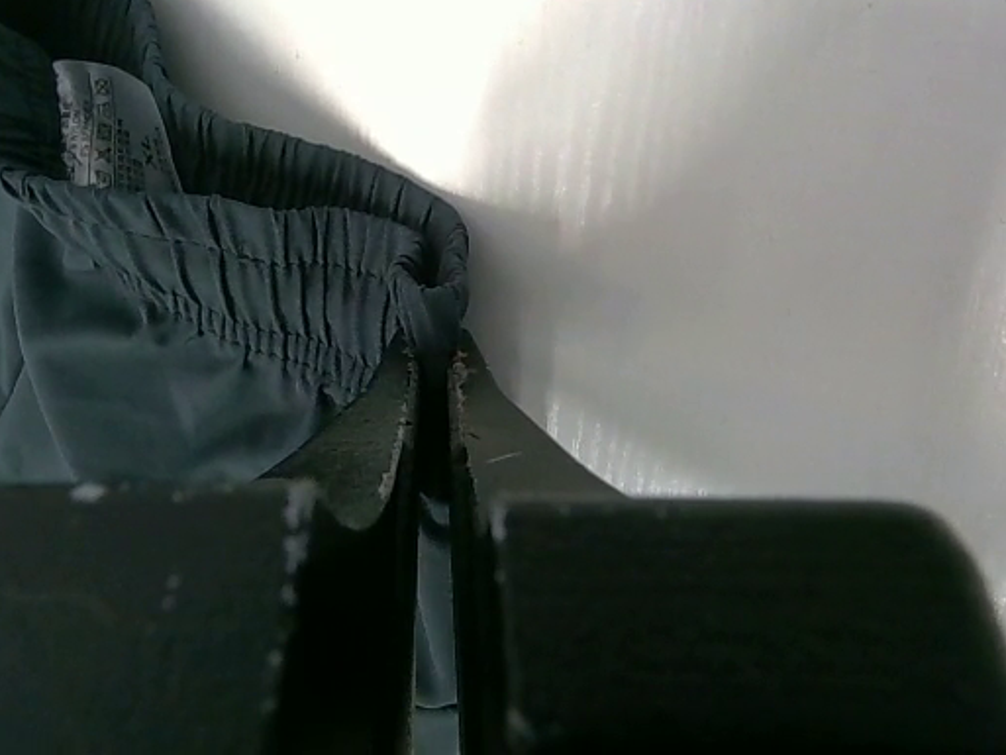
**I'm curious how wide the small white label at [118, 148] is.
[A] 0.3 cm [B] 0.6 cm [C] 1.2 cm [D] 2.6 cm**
D

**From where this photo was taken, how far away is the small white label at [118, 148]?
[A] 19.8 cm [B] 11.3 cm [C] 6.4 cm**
A

